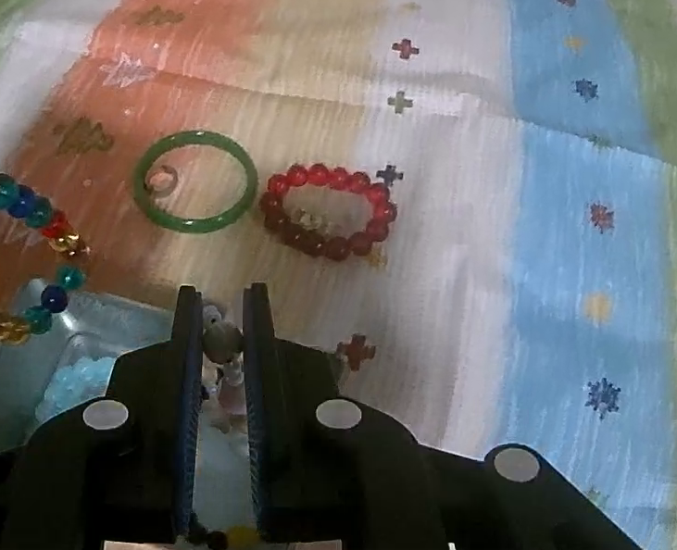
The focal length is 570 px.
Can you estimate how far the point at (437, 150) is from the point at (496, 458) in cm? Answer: 29.2 centimeters
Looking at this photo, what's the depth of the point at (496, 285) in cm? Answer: 30.8 centimeters
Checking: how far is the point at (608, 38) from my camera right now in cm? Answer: 42.1 centimeters
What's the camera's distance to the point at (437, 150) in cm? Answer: 34.7 centimeters
